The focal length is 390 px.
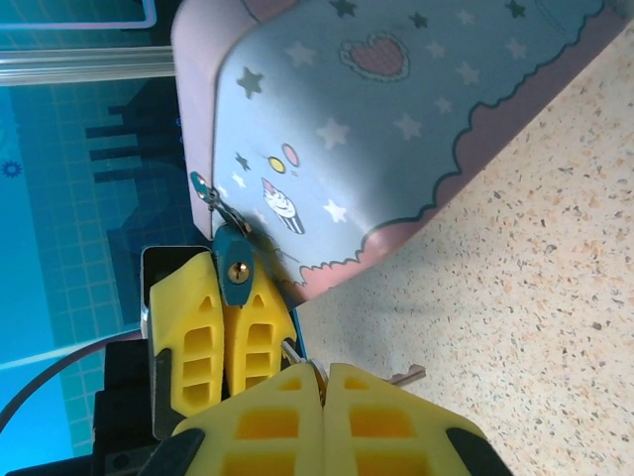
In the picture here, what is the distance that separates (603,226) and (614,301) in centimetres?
3.0

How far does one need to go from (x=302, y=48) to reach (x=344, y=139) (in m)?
0.019

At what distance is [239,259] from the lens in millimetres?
136

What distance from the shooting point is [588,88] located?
144mm

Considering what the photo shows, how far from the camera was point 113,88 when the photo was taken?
730mm

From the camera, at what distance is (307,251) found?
11.6 cm

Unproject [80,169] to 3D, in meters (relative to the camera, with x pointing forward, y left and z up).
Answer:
(0.697, 0.431, 0.132)

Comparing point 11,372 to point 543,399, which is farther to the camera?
point 11,372

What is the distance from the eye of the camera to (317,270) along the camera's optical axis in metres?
0.120

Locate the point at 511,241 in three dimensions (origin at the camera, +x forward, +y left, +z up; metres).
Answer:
(0.194, -0.097, 0.000)

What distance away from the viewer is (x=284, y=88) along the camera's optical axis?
0.242 ft

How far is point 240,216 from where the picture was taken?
0.470 feet

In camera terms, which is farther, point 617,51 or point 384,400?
point 617,51

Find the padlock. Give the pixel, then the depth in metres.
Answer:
[236,266], 0.138 metres

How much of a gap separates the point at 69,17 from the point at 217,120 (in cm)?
72.6

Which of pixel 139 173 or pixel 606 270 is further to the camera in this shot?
pixel 139 173

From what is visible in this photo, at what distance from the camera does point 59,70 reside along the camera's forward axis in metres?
0.687

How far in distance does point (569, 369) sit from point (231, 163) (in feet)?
0.572

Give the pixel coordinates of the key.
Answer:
(407, 375)

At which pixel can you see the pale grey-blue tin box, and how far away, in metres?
(396, 139), 0.074 metres
